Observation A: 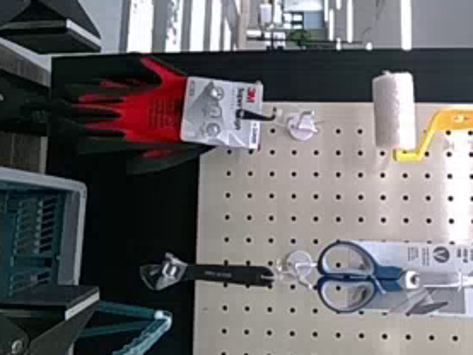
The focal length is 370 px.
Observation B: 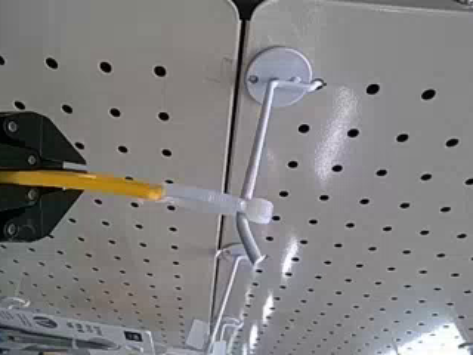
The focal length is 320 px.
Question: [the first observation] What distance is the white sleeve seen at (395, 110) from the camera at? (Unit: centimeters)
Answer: I'd estimate 37.2 centimetres.

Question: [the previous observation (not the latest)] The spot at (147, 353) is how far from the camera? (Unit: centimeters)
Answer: Its depth is about 50.7 centimetres.

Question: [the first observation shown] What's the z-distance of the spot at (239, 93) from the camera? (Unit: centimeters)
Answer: 41.6 centimetres or so.

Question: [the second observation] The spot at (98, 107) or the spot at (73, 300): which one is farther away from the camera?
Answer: The spot at (73, 300) sits farther back.

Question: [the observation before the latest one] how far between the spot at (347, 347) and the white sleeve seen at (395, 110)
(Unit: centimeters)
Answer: It's about 29.7 centimetres.

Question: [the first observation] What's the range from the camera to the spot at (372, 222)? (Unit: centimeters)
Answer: Maybe 46.3 centimetres.

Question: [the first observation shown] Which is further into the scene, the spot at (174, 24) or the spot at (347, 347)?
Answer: The farther one is the spot at (174, 24).

